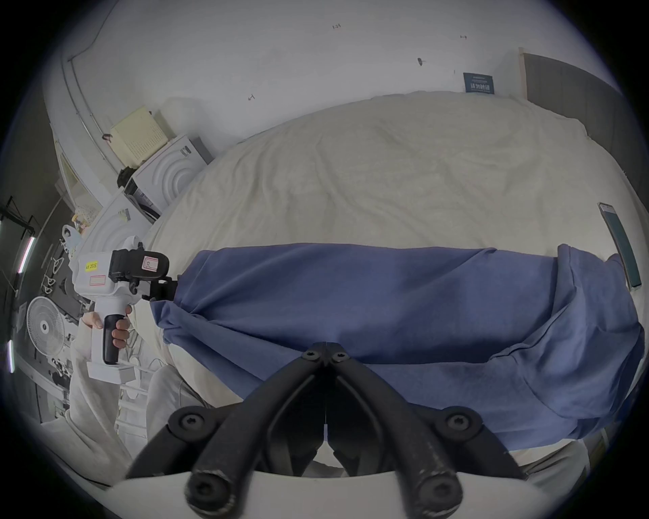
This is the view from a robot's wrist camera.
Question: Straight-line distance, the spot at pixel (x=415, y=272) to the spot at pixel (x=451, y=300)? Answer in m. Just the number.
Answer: 0.041

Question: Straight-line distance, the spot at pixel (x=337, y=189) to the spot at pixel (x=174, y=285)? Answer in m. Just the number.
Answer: 0.316

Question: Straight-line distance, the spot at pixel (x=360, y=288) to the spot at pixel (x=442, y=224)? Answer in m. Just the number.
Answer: 0.115

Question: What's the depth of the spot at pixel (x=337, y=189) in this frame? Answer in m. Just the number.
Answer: 0.279

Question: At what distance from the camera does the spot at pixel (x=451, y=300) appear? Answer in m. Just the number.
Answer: 0.129

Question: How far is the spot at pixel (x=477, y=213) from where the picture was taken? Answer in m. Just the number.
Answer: 0.171

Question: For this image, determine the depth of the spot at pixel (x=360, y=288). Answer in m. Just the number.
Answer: 0.169

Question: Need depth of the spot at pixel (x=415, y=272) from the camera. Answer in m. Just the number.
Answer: 0.157

